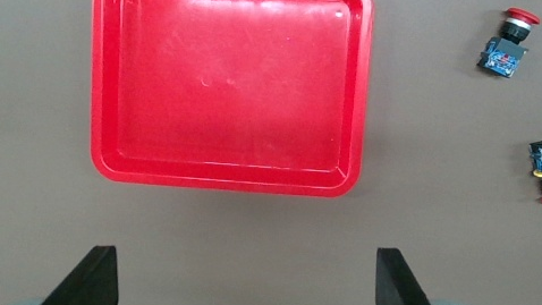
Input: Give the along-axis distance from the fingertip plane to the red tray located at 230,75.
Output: 407 millimetres
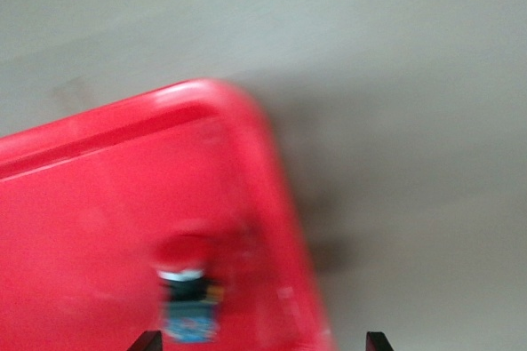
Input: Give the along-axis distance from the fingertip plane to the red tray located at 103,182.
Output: 97 millimetres
